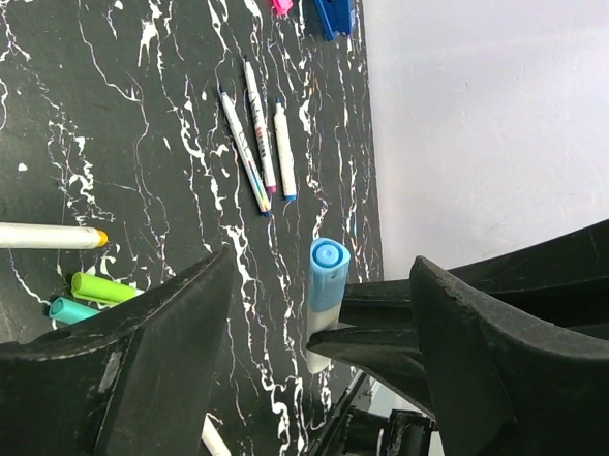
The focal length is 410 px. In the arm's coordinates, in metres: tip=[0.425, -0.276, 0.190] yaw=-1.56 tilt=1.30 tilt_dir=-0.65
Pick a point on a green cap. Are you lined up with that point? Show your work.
Green cap: at (90, 287)
Where the gripper would land if lowered straight down: (44, 243)
Offset right in the image ≈ 0.024 m
Offset up in the image ≈ -0.028 m
Image right, in the arm's axes = (cos(yaw), sin(yaw)) = (cos(-1.56), sin(-1.56)) = (0.011, -1.000)
Image up, in the arm's axes = (-sin(yaw), cos(yaw)) = (1.000, 0.011)
Move = offset right · image right + offset up · image up = 0.024 · (0.011, -1.000) + (-0.028) · (1.000, 0.011) = (-0.028, -0.024) m
Goal = tip + move = (0.425, -0.276) + (-0.028, -0.024) = (0.397, -0.300) m
Length of the move = √((-0.028)² + (-0.024)²) = 0.037 m
Lined up (within 0.02 m)? 0.037 ≥ 0.02, so no
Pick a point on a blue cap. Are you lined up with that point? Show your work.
Blue cap: at (329, 256)
Where the gripper would land if lowered straight down: (44, 243)
Offset right in the image ≈ -0.026 m (measured parallel to the ground, though from here the point appears right of the landing spot)
Offset up in the image ≈ 0.005 m (measured parallel to the ground, though from here the point appears below the landing spot)
Image right, in the arm's axes = (cos(yaw), sin(yaw)) = (cos(-1.56), sin(-1.56)) = (0.011, -1.000)
Image up, in the arm's axes = (-sin(yaw), cos(yaw)) = (1.000, 0.011)
Move = offset right · image right + offset up · image up = -0.026 · (0.011, -1.000) + 0.005 · (1.000, 0.011) = (0.005, 0.026) m
Goal = tip + move = (0.425, -0.276) + (0.005, 0.026) = (0.430, -0.250) m
Length of the move = √(0.005² + 0.026²) = 0.026 m
Lined up (within 0.02 m)? 0.026 ≥ 0.02, so no
